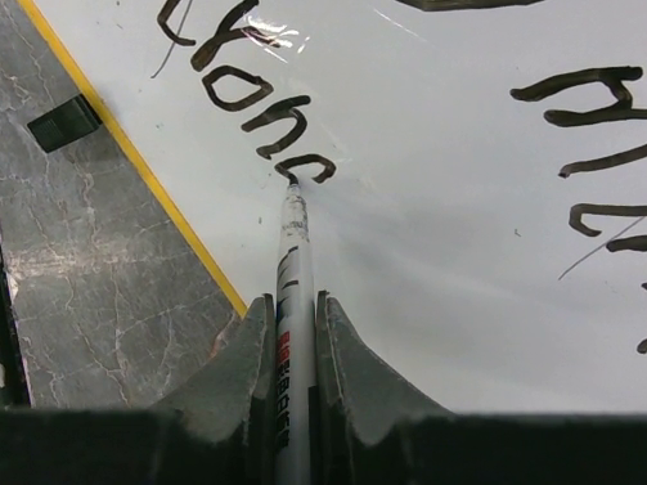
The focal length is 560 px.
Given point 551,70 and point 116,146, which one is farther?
point 116,146

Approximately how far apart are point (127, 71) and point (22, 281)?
0.105 m

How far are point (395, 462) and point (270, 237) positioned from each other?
174 mm

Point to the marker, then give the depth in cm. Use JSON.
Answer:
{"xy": [292, 251], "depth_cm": 15.7}

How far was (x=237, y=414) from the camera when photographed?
0.074 m

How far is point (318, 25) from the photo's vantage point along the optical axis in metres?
0.156

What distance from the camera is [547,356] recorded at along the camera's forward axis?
7.26 inches

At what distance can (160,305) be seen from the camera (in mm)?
248

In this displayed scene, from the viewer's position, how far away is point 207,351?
0.257 meters

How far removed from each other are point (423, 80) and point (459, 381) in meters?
0.110

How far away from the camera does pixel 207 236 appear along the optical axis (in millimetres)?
217

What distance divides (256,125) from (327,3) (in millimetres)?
46

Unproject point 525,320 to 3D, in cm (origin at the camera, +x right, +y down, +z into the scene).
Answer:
(6.5, 2.5, 18.0)

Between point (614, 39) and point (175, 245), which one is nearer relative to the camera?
point (614, 39)

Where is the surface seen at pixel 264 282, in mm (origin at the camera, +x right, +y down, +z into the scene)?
(-23, 16, 219)

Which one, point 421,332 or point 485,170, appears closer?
point 485,170

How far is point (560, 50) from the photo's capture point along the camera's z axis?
0.137 meters

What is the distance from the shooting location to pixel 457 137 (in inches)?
6.21
